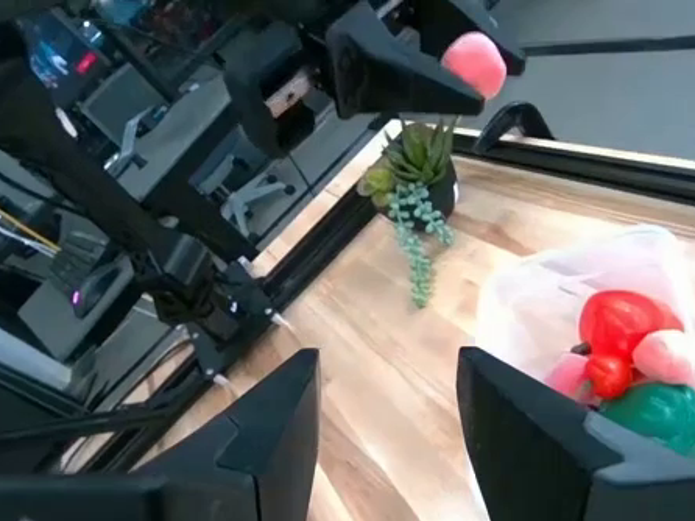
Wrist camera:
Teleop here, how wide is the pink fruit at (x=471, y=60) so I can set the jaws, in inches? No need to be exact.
1 inch.
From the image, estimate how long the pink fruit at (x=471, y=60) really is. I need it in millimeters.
33 millimeters.
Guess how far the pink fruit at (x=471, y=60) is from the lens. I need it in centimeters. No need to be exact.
25 centimeters.
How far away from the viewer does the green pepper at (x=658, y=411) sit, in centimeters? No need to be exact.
27 centimeters.
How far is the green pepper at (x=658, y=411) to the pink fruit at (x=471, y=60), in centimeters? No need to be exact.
21 centimeters.
